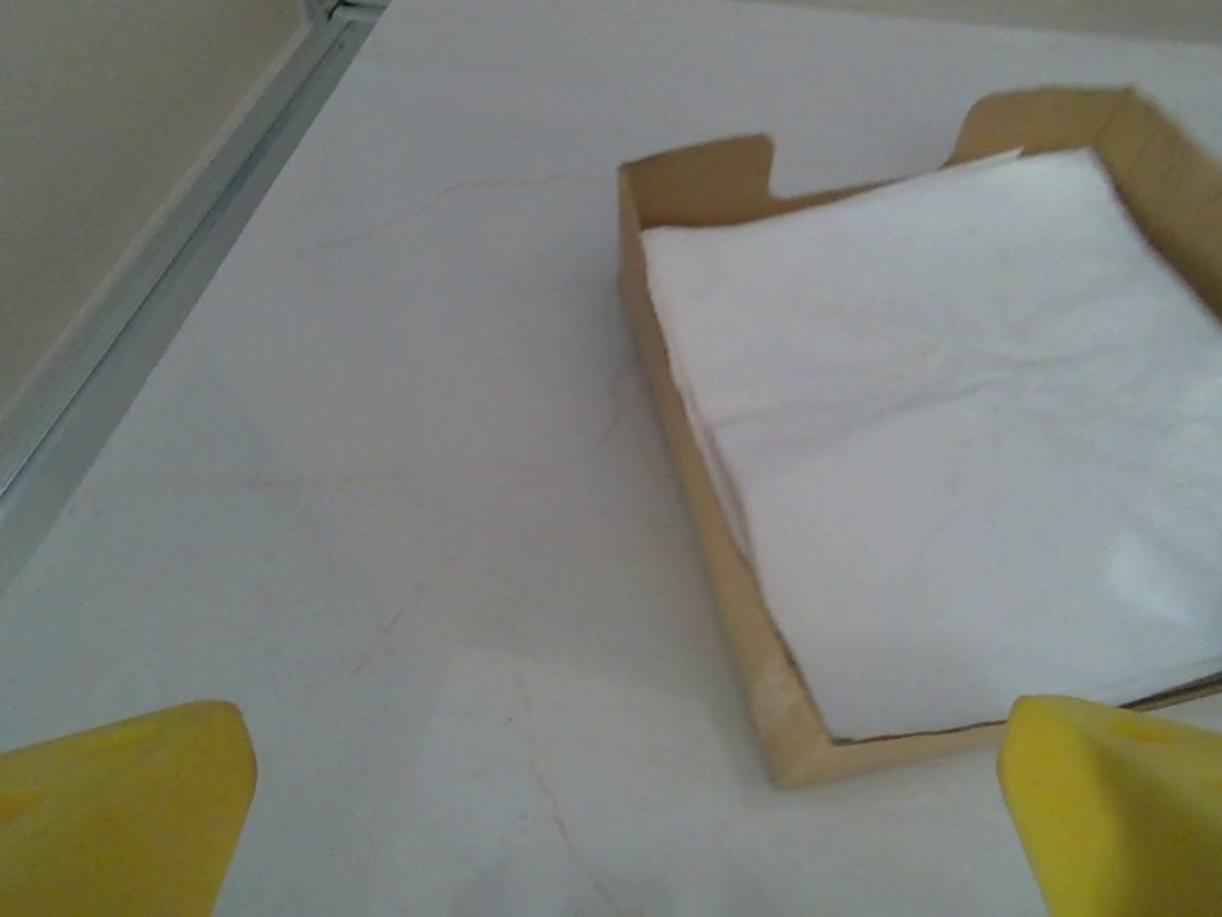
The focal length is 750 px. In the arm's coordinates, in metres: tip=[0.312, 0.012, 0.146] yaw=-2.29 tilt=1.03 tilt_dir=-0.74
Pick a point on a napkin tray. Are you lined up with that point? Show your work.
Napkin tray: at (764, 669)
Spot straight below the gripper: (613, 851)
Error right in the image ≈ 0.037 m
Error up in the image ≈ 0.037 m
Image right, in the arm's axes = (cos(yaw), sin(yaw)) = (cos(-2.29), sin(-2.29)) = (-0.659, -0.752)
Image up, in the arm's axes = (-sin(yaw), cos(yaw)) = (0.752, -0.659)
Move = error right × image right + error up × image up = 0.037 × (-0.659, -0.752) + 0.037 × (0.752, -0.659) = (0.003, -0.052) m
Goal = tip + move = (0.312, 0.012) + (0.003, -0.052) = (0.315, -0.040) m
Length of the move = √(0.003² + (-0.052)²) = 0.052 m
Lined up (within 0.02 m)? 0.052 ≥ 0.02, so no
